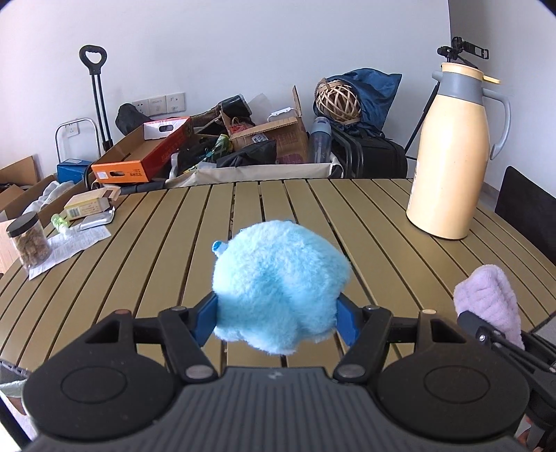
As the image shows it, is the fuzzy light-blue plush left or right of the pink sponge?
Left.

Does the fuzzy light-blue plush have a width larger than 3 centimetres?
Yes.

